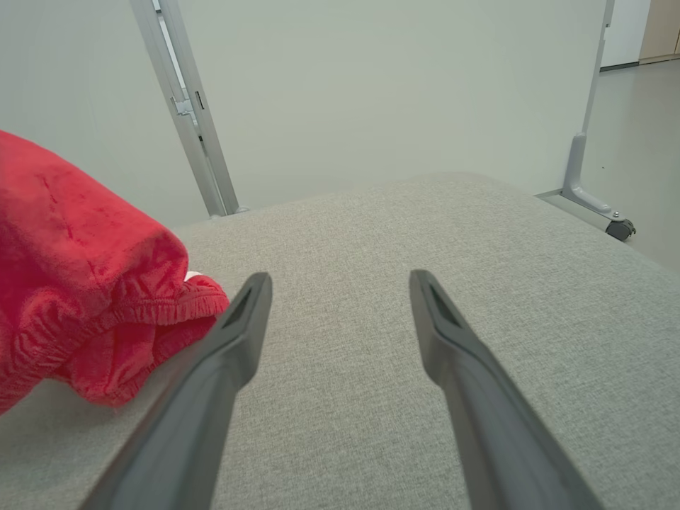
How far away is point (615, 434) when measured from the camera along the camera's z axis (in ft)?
0.62

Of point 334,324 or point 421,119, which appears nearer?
point 334,324

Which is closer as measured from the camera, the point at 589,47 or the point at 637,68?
the point at 589,47

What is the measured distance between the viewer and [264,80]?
64.6cm

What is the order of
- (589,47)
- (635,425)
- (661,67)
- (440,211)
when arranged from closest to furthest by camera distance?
(635,425) < (440,211) < (589,47) < (661,67)

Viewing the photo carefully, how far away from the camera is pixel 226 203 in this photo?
761 millimetres

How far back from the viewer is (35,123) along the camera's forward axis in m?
0.56

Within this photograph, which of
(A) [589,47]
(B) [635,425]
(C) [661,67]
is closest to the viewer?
(B) [635,425]

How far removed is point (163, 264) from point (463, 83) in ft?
2.54

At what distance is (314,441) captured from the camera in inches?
7.76

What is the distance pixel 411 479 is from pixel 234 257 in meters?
0.26

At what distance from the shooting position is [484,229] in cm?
36.7

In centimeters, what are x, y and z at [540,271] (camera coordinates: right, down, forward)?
(17.1, 1.4, 30.2)

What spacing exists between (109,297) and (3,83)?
62.0 centimetres

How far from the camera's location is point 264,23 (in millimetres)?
600

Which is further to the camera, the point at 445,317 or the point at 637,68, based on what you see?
the point at 637,68

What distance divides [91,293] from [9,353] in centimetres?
5.1

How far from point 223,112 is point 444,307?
26.92 inches

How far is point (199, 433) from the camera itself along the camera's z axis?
0.213ft

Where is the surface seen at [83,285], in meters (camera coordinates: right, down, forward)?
(-0.134, 0.016, 0.175)

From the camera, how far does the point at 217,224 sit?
0.44 m

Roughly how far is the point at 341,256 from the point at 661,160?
2256mm

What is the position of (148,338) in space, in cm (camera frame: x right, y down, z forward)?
(-12.3, 5.3, 21.8)
